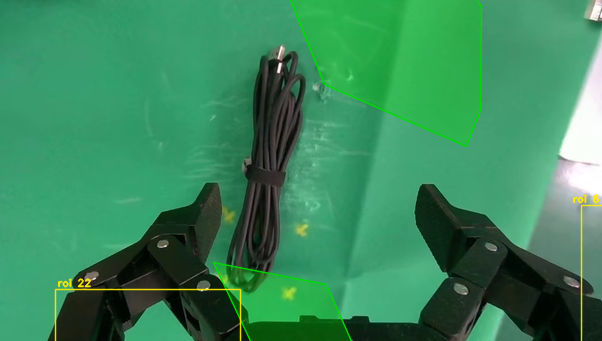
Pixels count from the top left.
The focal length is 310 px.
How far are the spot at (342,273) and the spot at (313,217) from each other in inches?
2.3
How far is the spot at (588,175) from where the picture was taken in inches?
9.8
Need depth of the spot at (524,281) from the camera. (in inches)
3.9
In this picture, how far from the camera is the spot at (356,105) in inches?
9.5
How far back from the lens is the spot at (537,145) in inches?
9.4
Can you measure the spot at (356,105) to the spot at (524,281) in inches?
6.7
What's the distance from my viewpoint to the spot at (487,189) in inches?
9.8
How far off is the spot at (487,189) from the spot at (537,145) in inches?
1.9
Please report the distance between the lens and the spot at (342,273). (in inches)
10.7
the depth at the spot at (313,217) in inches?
10.3
